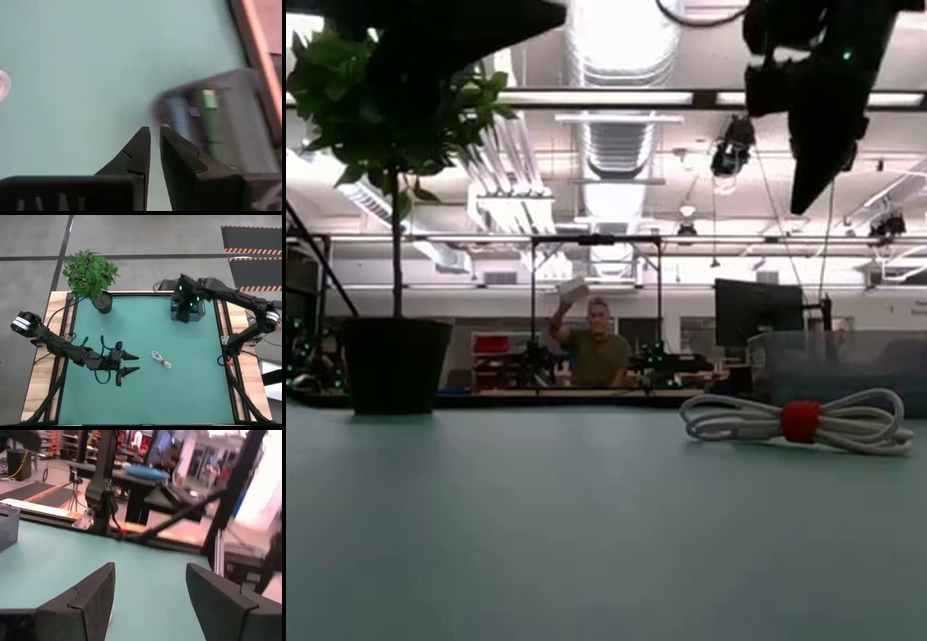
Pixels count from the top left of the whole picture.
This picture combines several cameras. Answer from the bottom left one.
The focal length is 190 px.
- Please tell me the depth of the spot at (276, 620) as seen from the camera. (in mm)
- ~49 mm
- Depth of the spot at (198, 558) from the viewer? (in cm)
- ~68.5 cm
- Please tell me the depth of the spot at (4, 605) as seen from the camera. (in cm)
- ~33.7 cm
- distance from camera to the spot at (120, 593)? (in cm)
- ~44.4 cm
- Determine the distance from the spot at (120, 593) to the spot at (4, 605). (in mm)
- ~230 mm
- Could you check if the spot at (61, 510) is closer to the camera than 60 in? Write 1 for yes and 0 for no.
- 1
